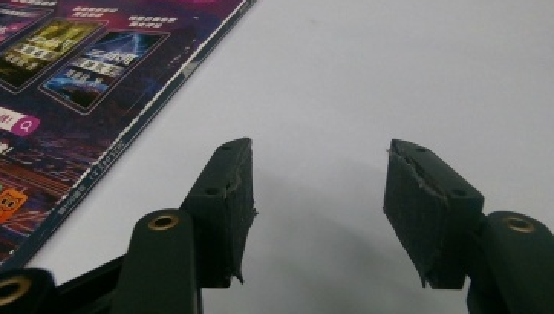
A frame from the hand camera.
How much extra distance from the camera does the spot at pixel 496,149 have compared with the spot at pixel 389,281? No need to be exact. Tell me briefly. 28 mm, approximately.
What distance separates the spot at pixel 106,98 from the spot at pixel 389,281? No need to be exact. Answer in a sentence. They're about 152 mm apart.
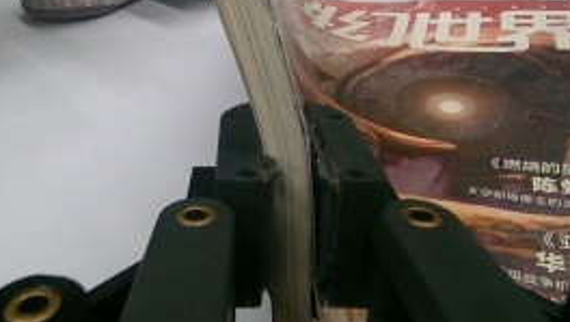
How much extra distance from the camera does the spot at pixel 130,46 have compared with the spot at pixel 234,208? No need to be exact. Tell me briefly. 214 mm, approximately.
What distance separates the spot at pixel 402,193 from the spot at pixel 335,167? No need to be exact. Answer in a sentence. They're about 104 mm apart.
